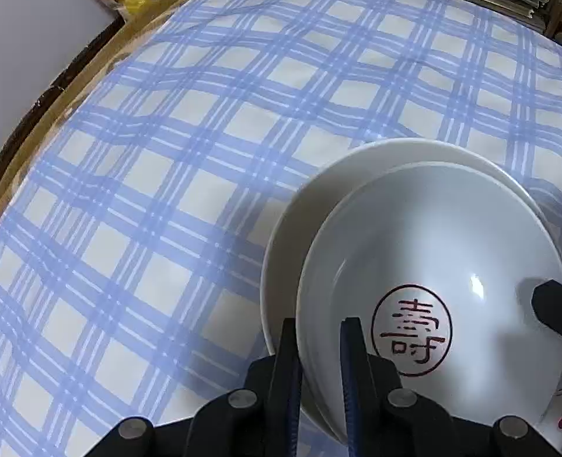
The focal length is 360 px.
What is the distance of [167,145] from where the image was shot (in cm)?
23.6

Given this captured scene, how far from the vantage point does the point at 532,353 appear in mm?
120

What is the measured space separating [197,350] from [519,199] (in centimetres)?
17.2

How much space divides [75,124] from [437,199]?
0.30 m

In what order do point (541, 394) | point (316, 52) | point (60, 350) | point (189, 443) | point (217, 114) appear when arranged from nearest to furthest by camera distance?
1. point (189, 443)
2. point (541, 394)
3. point (60, 350)
4. point (217, 114)
5. point (316, 52)

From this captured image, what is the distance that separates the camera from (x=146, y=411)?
0.17 metres

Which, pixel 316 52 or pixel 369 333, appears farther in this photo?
pixel 316 52

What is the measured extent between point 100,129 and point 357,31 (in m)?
0.23

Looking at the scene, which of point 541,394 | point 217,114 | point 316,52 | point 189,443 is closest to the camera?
point 189,443

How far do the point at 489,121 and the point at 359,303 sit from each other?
0.594ft

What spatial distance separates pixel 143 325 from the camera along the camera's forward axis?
19.1cm

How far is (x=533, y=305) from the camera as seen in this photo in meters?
0.12

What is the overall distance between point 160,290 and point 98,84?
9.10 inches

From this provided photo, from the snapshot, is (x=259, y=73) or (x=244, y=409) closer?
(x=244, y=409)

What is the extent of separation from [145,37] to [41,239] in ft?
0.79

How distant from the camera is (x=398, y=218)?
139 millimetres

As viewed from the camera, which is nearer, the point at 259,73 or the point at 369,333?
the point at 369,333

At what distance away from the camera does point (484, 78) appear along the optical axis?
0.803 feet

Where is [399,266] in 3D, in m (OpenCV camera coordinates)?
(0.051, 0.016, 0.149)

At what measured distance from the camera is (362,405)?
7.6 cm

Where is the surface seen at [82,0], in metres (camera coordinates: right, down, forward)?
(-0.605, -0.658, 0.781)

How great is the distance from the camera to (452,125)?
0.23 meters

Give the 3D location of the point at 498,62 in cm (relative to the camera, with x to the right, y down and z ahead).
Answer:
(18.7, -14.9, 25.1)
